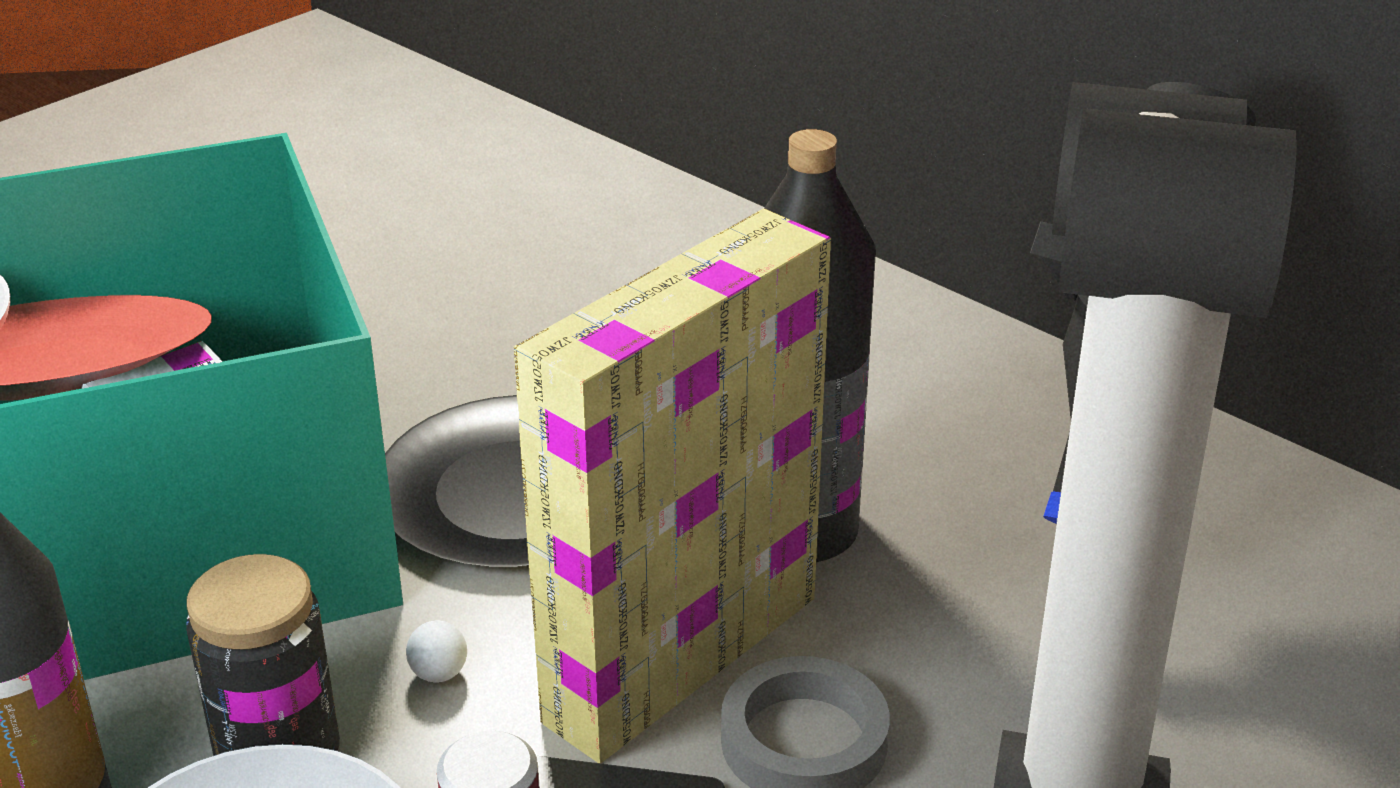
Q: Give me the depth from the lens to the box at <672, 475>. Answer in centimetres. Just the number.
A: 107.6
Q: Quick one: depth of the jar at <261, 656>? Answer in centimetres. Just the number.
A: 105.5
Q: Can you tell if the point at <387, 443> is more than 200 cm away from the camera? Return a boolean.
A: false
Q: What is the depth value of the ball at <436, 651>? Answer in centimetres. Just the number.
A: 117.8
